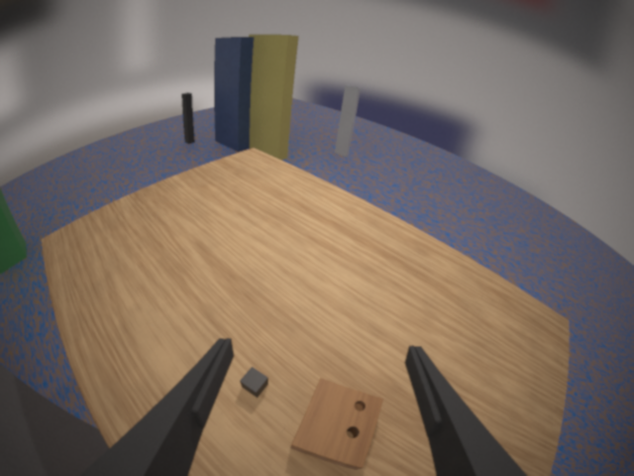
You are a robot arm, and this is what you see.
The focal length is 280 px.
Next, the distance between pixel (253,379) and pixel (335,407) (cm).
9
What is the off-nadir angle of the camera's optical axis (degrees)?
51
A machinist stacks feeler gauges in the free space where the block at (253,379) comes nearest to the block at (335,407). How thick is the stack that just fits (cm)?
5
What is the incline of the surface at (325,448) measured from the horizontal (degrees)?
0
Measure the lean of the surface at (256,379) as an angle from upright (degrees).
90
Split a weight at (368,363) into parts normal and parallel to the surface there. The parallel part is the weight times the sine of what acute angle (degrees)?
0
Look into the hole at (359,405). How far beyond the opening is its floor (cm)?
1
